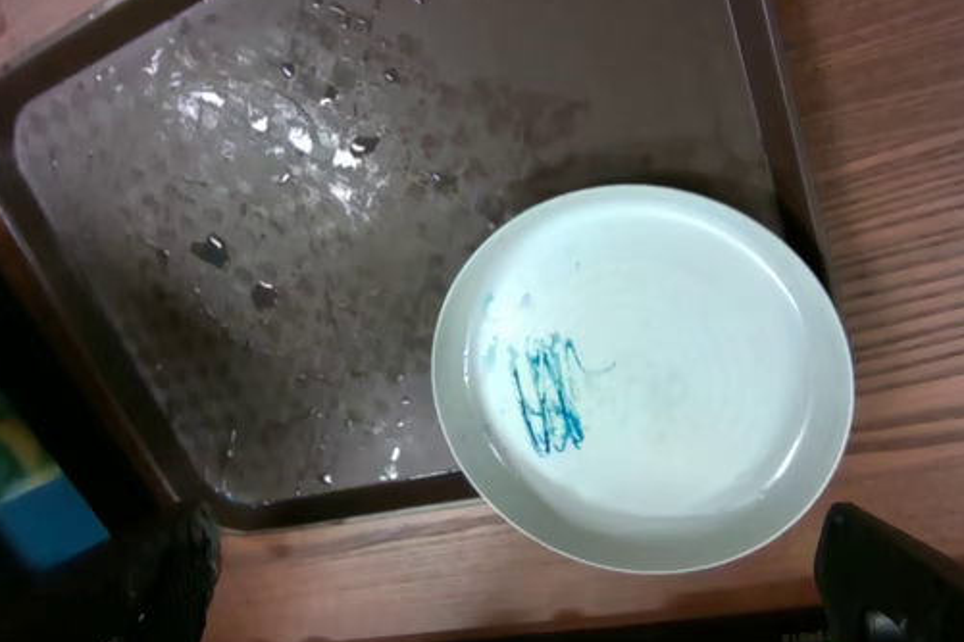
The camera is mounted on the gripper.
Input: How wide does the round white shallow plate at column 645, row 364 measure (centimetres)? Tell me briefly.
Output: It measures about 19.2 centimetres.
